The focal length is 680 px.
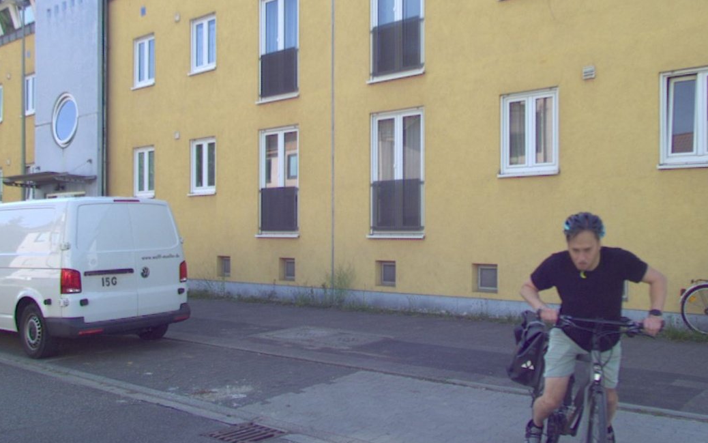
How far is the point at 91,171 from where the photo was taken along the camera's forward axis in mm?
17762

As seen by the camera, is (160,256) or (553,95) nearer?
(160,256)

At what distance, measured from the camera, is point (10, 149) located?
71.5 ft

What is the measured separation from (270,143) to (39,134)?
8.87m

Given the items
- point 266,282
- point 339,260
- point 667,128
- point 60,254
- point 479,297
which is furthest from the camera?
point 266,282

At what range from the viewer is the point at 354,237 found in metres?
12.7

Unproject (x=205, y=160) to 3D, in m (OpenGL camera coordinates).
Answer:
(-3.44, 1.37, -15.68)

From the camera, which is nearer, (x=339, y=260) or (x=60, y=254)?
(x=60, y=254)

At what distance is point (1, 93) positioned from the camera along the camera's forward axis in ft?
73.1

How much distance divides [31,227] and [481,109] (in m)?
6.94

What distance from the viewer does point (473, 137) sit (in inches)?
442

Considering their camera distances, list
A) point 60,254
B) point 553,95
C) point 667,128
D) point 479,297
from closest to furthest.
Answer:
1. point 60,254
2. point 667,128
3. point 553,95
4. point 479,297

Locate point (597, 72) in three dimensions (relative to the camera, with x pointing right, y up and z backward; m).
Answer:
(3.51, 2.08, -9.98)

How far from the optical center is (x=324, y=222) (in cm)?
1322

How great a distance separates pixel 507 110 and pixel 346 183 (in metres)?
3.37

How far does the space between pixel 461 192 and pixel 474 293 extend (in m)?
1.62

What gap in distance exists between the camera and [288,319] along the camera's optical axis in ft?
36.2

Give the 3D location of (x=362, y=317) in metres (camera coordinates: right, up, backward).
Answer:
(0.14, -1.54, -11.34)

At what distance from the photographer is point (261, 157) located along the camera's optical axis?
14501 mm

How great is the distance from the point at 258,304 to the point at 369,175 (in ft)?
11.1

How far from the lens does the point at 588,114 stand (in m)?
10.1

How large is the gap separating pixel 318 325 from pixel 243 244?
494 centimetres
